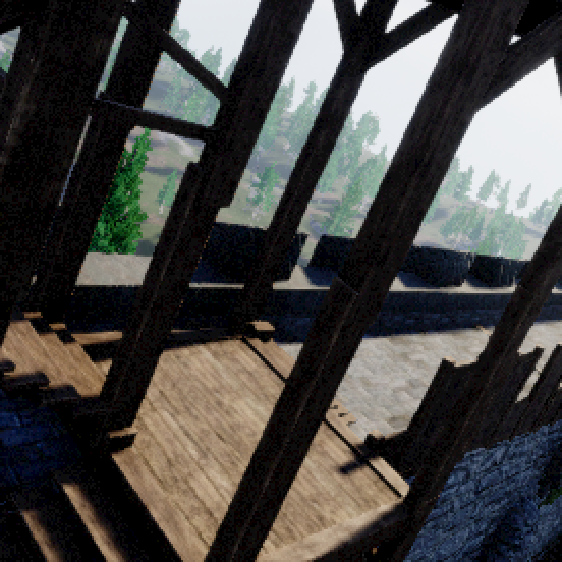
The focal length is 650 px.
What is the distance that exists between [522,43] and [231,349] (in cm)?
655

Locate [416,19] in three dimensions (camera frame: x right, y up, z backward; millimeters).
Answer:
(1771, 3408, -8094)

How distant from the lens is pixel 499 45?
409 centimetres

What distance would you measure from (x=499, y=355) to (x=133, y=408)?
385 centimetres

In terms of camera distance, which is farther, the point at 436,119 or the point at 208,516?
the point at 208,516

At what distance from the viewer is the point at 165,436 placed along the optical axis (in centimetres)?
763

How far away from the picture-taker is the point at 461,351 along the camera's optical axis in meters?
15.1

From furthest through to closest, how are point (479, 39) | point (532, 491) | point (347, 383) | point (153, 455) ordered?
point (532, 491)
point (347, 383)
point (153, 455)
point (479, 39)

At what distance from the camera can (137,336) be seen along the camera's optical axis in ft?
21.5

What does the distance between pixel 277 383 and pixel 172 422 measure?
1.97m

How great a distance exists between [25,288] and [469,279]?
14.9m

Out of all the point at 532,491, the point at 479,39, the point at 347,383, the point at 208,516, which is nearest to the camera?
the point at 479,39

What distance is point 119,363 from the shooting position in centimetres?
677

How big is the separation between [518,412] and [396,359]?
2.70 metres

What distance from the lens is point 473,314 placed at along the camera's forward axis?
16735 millimetres

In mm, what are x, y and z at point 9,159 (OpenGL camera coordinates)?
(-1172, 556, -3194)

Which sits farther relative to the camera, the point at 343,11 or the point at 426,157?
the point at 343,11

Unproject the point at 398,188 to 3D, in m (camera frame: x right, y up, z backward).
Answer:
(0.83, 0.65, -4.42)

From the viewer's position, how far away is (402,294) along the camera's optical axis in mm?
14046

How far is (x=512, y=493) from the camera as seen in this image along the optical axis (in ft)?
48.5

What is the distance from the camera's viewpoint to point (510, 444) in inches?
504

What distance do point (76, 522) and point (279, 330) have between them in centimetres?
564

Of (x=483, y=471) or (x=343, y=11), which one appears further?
(x=483, y=471)
